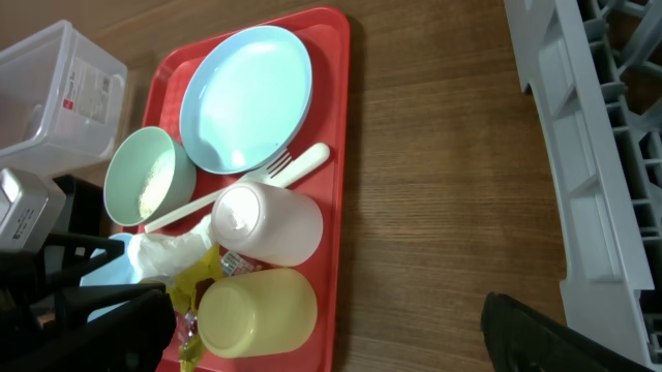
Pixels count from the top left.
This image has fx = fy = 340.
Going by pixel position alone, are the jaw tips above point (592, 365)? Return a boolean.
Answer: true
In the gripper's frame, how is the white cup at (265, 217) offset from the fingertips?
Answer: left by 1.9 inches, then down by 2.2 inches, then forward by 5.8 inches
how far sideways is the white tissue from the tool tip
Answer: left by 6.4 inches
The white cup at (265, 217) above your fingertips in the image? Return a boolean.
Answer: true
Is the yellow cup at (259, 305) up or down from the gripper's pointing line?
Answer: down
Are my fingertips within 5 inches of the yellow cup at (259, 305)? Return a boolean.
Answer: false
